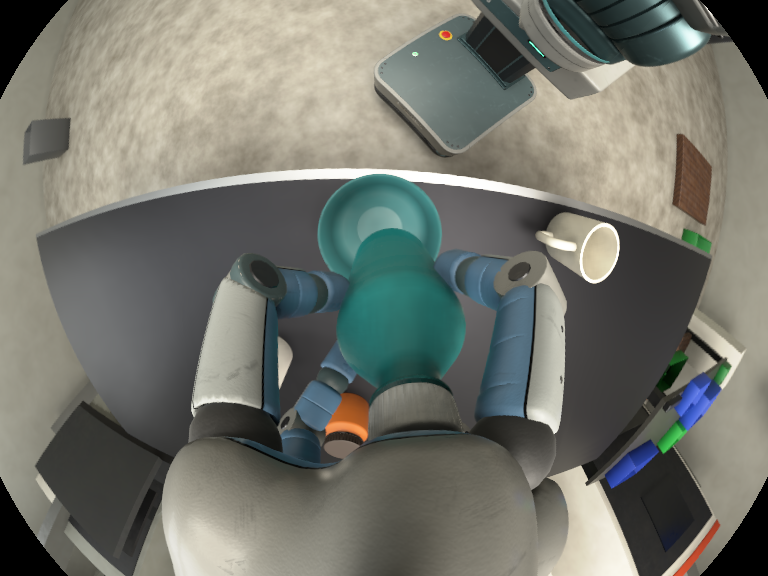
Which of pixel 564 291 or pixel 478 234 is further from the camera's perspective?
pixel 564 291

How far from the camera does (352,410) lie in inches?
15.11

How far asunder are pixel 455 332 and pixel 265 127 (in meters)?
1.259

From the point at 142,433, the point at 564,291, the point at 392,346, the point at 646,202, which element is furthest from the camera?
the point at 646,202

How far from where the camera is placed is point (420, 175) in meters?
0.281

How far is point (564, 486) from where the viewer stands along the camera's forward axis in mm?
1427

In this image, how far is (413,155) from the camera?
101.5 centimetres

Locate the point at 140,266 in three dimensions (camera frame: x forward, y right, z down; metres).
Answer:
(0.319, -0.443, -0.039)

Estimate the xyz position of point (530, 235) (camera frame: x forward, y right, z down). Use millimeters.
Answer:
(310, 201, -72)

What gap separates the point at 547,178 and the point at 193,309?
1.453 meters

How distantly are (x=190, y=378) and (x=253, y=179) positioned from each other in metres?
0.446

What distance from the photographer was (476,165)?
102.7 centimetres

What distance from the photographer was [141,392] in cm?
47.4

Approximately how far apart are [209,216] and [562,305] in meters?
0.390

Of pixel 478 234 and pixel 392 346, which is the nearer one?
pixel 392 346

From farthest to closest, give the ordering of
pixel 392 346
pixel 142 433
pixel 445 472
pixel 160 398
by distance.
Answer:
pixel 142 433, pixel 160 398, pixel 392 346, pixel 445 472

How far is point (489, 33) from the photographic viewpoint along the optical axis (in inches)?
18.33

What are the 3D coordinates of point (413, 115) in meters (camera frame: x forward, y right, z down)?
(0.738, 0.100, -0.587)

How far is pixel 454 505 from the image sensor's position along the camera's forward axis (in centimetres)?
2.2

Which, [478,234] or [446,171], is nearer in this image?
[478,234]

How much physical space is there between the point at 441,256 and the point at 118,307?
2.181 feet

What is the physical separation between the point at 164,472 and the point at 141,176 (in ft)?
5.620

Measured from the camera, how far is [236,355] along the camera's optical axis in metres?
0.053
